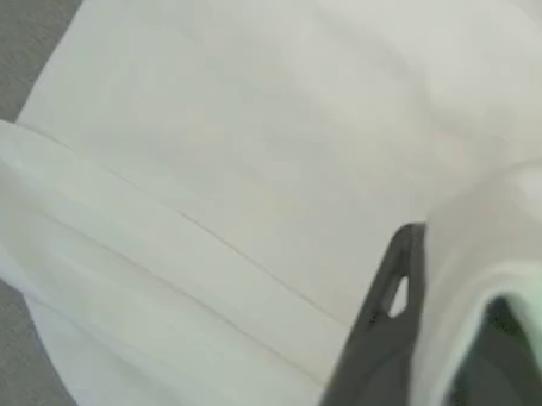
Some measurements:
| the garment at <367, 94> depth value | 19.4cm. |
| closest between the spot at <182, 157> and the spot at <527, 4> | The spot at <527, 4>. |
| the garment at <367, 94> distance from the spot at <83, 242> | 10.4cm. |
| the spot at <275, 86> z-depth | 20.5cm. |
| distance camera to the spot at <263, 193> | 20.3cm. |
